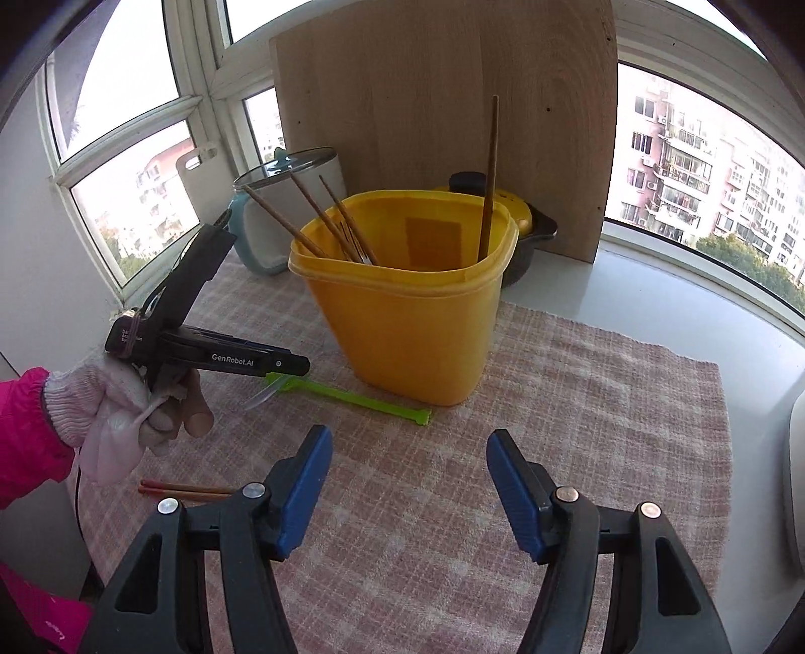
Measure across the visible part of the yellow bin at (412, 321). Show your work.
Actual span ~ 17.0 cm
Opposite edges: (368, 383), (417, 190)
Span in the image = sqrt((417 - 368)**2 + (383 - 190)**2) = 199 px
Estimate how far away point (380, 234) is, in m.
0.26
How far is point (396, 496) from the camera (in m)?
0.21
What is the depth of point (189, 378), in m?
0.19
